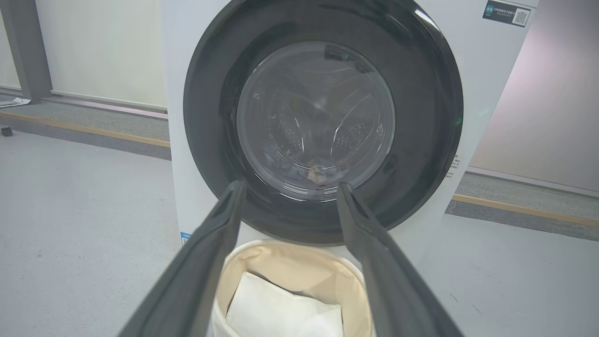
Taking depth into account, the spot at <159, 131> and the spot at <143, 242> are 755 millimeters apart.
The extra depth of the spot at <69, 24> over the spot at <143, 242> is 543 millimeters.
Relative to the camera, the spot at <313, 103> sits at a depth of 445 millimeters.
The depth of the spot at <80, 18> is 1266 millimeters.
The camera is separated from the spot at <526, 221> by 1056 millimeters.
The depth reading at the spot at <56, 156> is 1170 millimeters.
